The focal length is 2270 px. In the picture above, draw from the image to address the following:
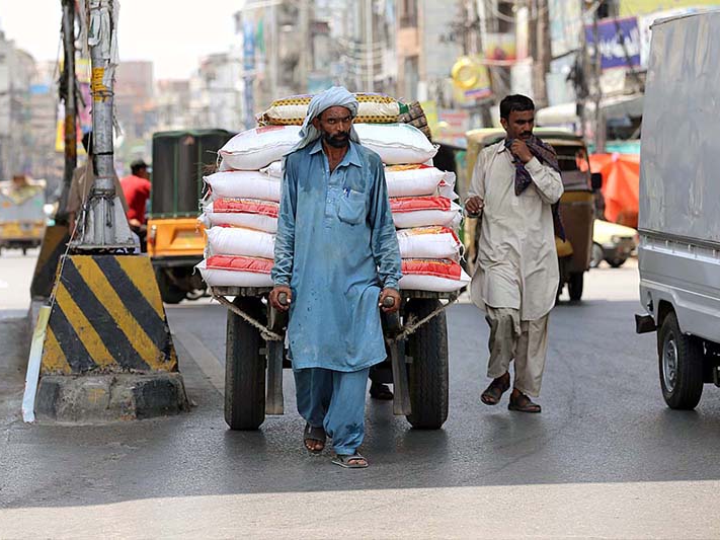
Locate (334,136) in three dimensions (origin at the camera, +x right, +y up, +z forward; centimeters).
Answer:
(-12, 64, 1092)

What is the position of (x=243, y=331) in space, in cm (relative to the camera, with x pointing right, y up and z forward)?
(-64, -34, 1241)

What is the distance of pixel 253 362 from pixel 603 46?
4496 centimetres

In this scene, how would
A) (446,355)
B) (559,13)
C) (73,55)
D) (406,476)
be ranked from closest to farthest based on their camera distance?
(406,476)
(446,355)
(73,55)
(559,13)

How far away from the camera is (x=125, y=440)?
1247 cm

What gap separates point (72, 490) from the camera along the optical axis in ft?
34.1

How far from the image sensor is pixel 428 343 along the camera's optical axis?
12.6 meters

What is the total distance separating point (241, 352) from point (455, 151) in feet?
99.9

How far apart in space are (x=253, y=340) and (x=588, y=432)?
194 cm

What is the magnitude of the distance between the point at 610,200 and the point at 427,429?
35.5 meters

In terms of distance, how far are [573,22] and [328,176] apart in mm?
52046

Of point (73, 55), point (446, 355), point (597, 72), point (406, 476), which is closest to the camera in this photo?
point (406, 476)

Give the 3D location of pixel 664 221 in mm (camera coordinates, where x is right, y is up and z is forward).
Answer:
(1852, 295, 13819)

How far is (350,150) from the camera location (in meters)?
11.1

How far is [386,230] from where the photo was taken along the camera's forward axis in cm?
1114

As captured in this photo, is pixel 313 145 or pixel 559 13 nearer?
pixel 313 145

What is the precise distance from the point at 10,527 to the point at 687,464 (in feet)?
11.5

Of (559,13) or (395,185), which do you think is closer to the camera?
(395,185)

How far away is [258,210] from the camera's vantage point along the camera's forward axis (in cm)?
1205

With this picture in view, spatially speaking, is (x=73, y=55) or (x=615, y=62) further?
(x=615, y=62)

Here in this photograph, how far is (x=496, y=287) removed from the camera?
13.7 m

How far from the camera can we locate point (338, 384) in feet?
36.5

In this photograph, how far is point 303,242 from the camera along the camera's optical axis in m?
11.1
